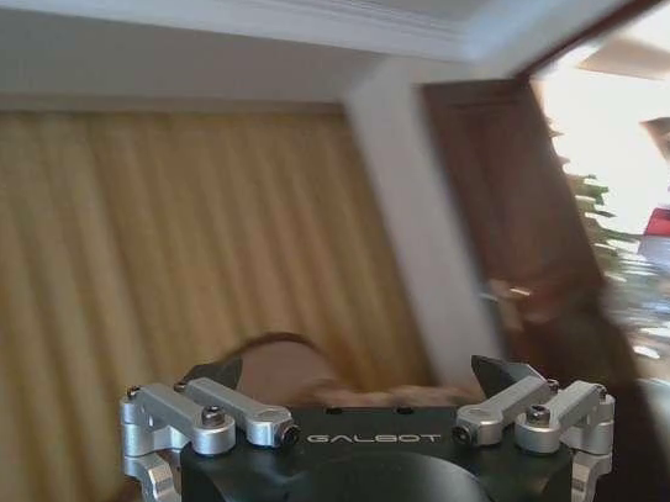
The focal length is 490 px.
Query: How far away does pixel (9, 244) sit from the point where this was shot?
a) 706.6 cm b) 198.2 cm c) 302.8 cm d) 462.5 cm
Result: b)
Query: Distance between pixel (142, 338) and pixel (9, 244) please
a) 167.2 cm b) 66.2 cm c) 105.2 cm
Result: b)
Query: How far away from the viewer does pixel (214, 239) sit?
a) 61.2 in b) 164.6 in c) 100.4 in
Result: c)
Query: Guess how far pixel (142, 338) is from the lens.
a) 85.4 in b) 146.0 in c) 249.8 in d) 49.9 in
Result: a)
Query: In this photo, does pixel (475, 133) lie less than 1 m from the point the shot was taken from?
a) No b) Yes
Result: a)
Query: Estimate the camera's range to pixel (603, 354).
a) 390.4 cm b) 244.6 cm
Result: b)
